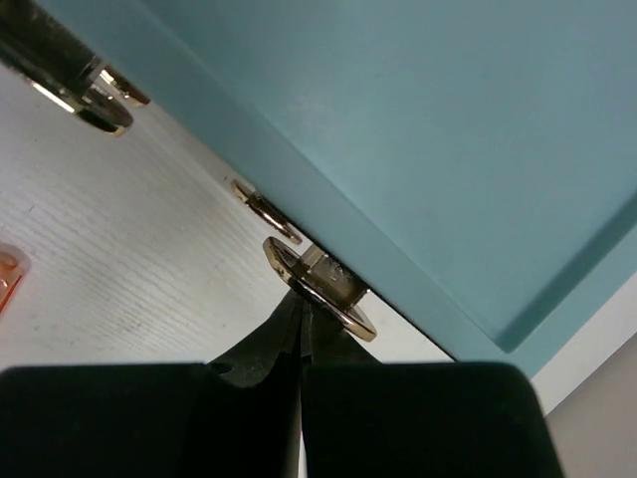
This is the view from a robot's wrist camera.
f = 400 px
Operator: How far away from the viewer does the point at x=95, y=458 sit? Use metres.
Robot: 0.029 metres.
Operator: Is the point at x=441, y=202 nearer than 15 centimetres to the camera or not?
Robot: Yep.
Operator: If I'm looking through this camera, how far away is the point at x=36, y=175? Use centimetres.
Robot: 17.6 centimetres.
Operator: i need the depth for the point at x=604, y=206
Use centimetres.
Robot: 8.7 centimetres.
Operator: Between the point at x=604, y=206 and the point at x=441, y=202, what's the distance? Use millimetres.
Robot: 43 millimetres.
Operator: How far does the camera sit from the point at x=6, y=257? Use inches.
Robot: 7.1 inches.
